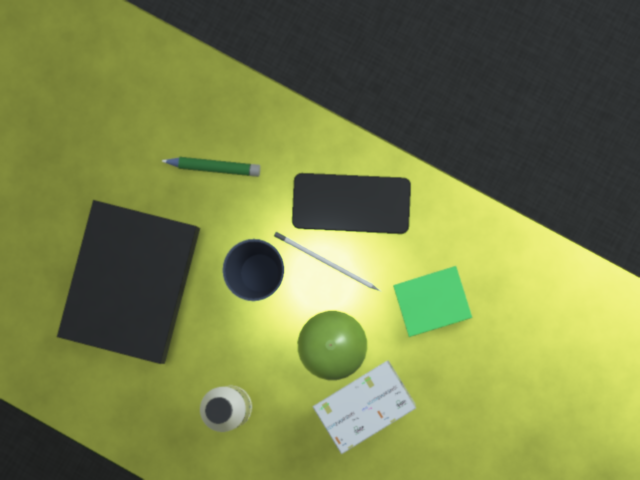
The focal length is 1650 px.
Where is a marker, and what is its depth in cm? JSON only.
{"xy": [215, 166], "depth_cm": 199.3}
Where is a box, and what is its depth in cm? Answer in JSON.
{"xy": [365, 406], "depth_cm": 182.4}
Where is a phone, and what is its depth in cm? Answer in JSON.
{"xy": [351, 203], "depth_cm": 198.8}
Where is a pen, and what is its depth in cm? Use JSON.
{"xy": [325, 261], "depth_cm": 198.5}
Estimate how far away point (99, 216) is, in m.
1.98
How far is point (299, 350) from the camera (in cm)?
193.3
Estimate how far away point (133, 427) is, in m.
1.99
